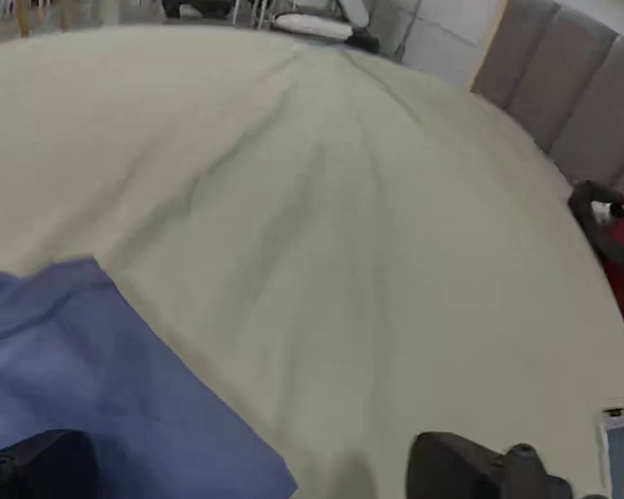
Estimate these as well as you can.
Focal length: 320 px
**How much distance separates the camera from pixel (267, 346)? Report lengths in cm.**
12.9 centimetres

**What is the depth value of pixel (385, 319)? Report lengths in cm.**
15.8 centimetres

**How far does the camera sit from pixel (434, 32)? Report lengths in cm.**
222.1 centimetres

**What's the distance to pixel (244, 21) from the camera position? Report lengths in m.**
2.539 metres

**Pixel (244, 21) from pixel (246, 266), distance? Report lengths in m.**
3.265 metres

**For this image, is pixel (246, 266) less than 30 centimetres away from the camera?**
yes

